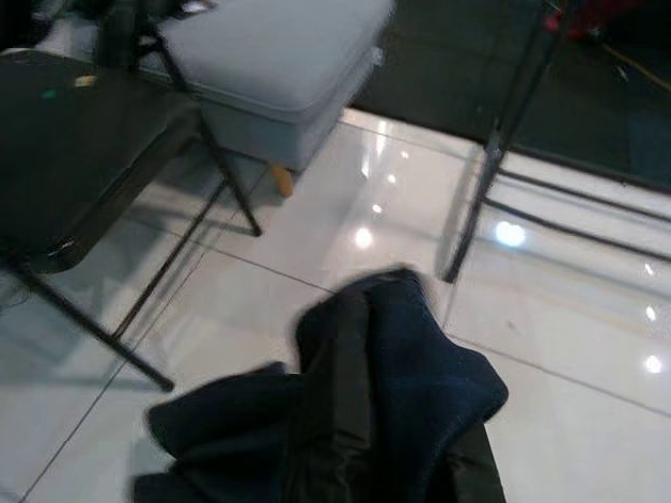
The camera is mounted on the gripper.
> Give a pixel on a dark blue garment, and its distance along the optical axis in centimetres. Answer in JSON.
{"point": [402, 371], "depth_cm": 7.9}
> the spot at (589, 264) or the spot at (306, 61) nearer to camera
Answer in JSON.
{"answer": "spot at (306, 61)"}
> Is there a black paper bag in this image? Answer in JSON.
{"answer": false}
